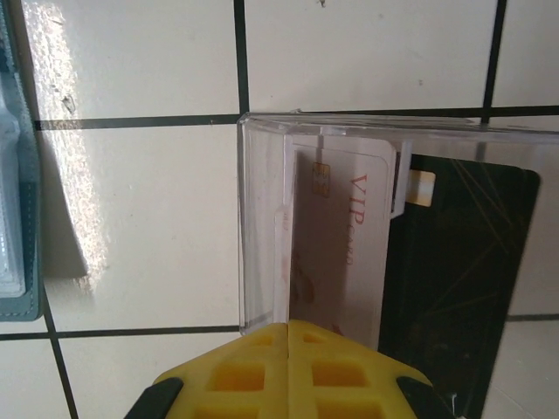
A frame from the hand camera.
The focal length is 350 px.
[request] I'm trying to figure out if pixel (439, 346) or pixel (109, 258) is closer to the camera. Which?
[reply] Pixel (439, 346) is closest.
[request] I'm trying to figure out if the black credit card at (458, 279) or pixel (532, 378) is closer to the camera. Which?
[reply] The black credit card at (458, 279) is closest.
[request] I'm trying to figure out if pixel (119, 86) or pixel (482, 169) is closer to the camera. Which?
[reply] Pixel (482, 169) is closest.
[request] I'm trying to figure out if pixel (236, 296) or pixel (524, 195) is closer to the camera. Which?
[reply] Pixel (524, 195) is closest.
